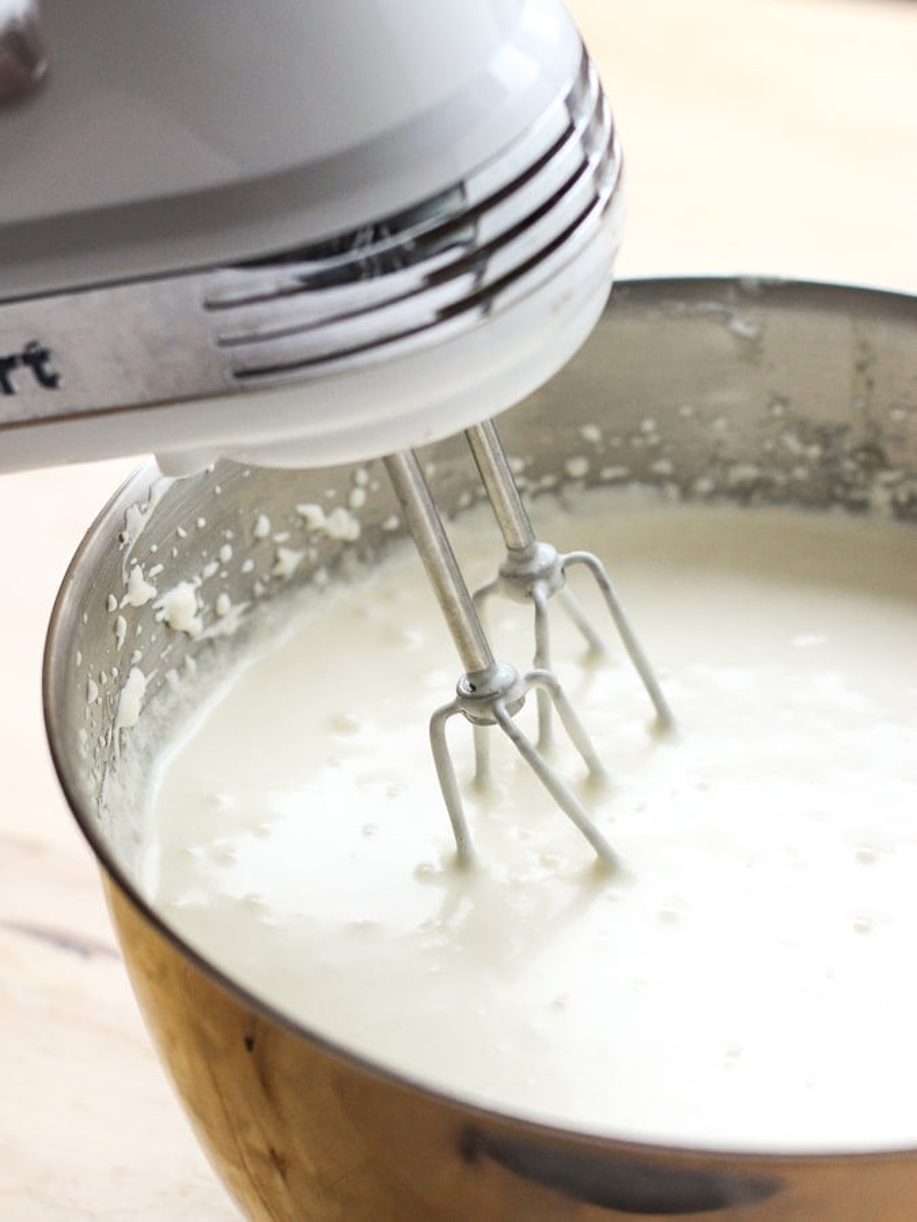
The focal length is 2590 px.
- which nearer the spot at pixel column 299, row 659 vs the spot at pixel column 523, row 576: The spot at pixel column 523, row 576
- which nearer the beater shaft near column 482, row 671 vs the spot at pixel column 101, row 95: The spot at pixel column 101, row 95
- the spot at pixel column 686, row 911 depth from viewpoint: 26.9 inches
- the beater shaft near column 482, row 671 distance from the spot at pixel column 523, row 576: 2.6 inches
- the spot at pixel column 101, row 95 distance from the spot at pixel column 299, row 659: 13.1 inches
